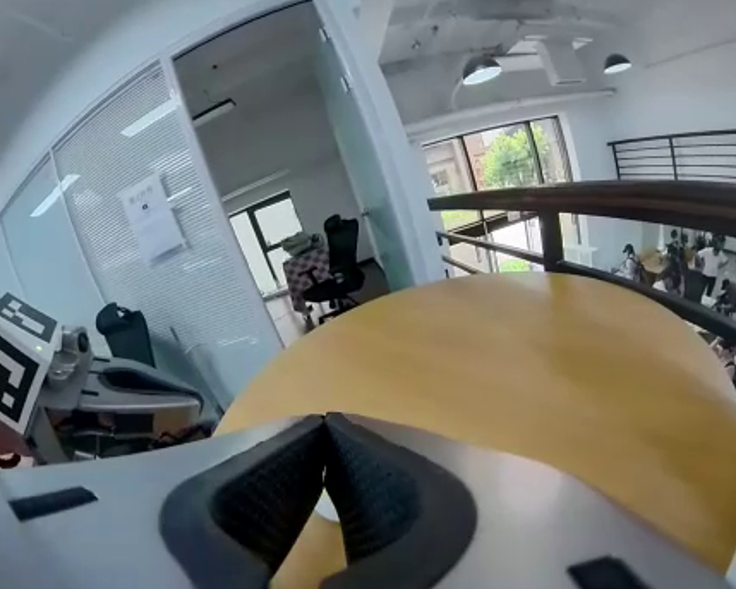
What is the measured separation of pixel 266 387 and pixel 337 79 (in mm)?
1715

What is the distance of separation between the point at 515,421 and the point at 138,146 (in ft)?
6.483

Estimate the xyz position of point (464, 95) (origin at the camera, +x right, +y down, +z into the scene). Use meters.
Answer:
(1.787, -3.430, 3.747)

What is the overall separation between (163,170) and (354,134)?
119.8 centimetres

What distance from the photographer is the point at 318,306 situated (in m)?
3.347

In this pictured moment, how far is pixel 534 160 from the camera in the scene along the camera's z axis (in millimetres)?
4876

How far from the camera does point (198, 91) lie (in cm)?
236.7

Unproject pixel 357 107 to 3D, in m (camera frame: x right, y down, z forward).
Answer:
(-0.030, -1.002, 1.194)

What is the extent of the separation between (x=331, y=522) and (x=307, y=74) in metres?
4.437

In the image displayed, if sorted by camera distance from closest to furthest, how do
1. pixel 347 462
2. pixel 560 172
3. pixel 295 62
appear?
pixel 347 462 < pixel 295 62 < pixel 560 172

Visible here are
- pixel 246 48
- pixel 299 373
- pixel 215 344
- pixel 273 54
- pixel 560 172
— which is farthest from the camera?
pixel 560 172

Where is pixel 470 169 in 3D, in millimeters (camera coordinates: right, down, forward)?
(2124, -2480, 4776)

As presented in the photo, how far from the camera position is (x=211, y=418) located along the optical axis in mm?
1565

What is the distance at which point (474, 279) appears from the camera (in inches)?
34.05

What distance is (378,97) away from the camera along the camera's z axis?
3.748ft

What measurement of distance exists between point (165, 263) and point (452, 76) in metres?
5.081

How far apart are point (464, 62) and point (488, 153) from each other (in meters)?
1.848

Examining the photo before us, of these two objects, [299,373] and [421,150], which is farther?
[421,150]

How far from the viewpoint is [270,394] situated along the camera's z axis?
1.938 ft

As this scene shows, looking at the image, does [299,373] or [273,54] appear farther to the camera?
[273,54]

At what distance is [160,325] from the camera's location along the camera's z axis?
134.7 cm

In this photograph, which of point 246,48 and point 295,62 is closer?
point 246,48

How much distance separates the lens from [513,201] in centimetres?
83.5
